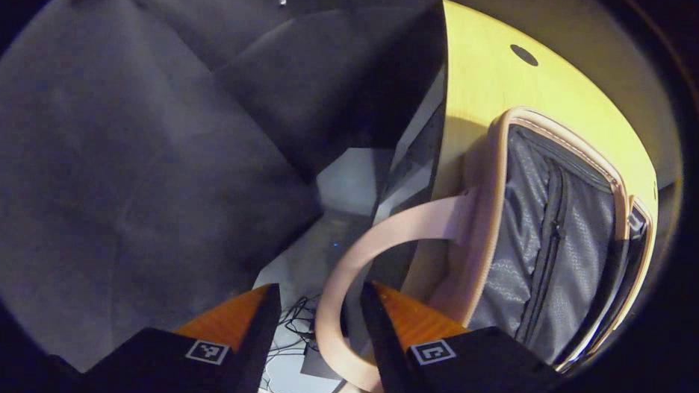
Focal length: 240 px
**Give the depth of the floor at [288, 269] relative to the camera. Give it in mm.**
about 847 millimetres

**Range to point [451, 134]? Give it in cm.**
about 20.6 centimetres

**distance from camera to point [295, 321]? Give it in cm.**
about 71.1 centimetres

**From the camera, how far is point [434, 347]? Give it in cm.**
about 6.4 centimetres

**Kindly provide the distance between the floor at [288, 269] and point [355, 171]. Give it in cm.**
about 49.9 centimetres

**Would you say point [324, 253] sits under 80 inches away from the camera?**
yes

